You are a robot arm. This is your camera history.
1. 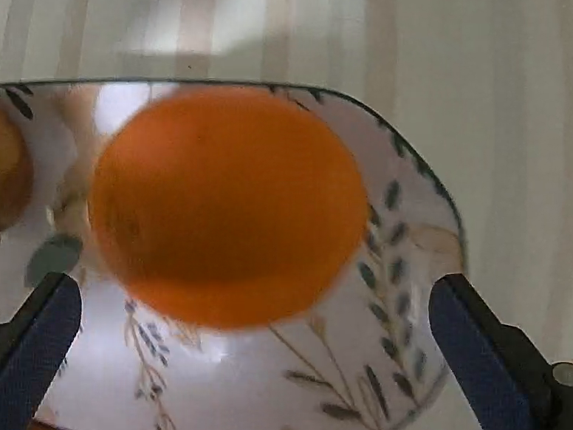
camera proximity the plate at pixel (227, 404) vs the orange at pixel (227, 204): The orange
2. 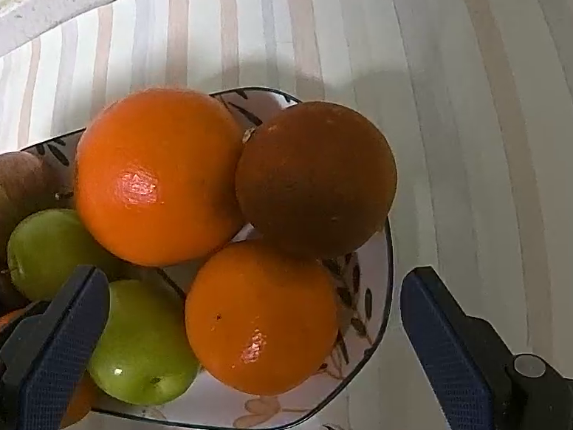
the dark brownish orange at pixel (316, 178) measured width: 5.4 cm
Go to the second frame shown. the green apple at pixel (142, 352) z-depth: 17.0 cm
